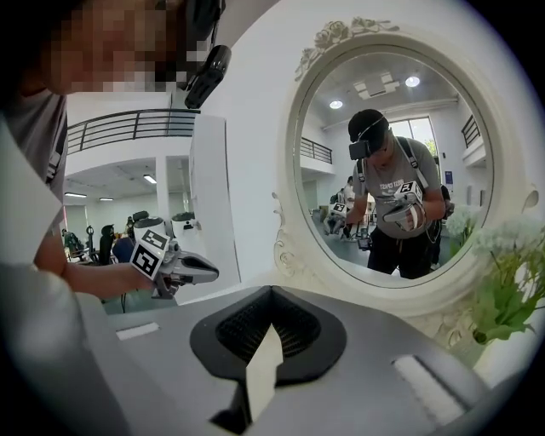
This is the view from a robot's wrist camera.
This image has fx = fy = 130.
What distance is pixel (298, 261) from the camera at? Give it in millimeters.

Relative to the camera, pixel (298, 261) sits at a depth of 393 millimeters.

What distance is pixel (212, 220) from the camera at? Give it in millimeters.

Relative to the camera, pixel (212, 220) sits at a depth of 944 millimeters.

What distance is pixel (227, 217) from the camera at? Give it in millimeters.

Relative to the camera, pixel (227, 217) sits at a depth of 992 millimeters.

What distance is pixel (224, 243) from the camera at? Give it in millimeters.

Relative to the camera, pixel (224, 243) sits at a depth of 1004 millimeters.

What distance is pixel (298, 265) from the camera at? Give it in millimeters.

Relative to the camera, pixel (298, 265) sits at a depth of 396 millimeters.

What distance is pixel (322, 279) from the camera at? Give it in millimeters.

Relative to the camera, pixel (322, 279) sits at a depth of 328 millimeters.

